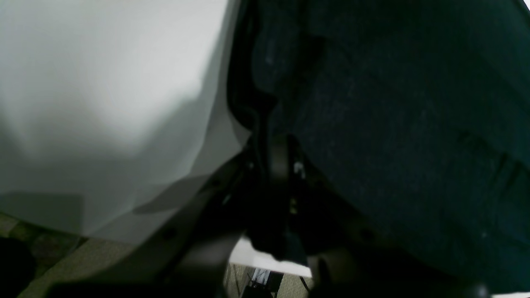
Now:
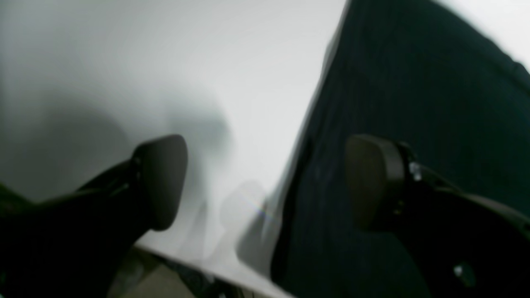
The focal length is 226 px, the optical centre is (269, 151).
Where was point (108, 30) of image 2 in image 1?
out of view
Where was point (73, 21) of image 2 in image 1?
out of view
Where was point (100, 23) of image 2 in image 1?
out of view
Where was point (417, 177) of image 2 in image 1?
on the gripper
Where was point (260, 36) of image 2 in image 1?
out of view
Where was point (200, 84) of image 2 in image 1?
out of view
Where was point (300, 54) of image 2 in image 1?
out of view
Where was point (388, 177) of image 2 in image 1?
on the gripper
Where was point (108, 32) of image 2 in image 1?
out of view
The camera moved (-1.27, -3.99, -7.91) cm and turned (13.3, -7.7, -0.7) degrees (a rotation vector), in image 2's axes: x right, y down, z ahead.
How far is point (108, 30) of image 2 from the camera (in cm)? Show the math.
In image 1: out of view, so can't triangulate
Estimated depth ≈ 18.4 cm
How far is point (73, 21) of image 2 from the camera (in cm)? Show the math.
In image 1: out of view, so can't triangulate
Estimated depth ≈ 17.9 cm
